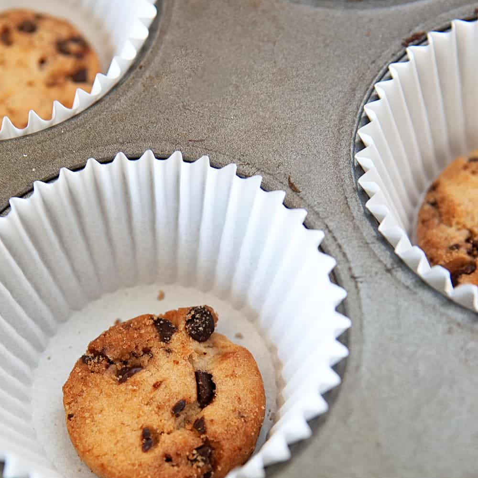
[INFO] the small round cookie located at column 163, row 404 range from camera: 241 mm
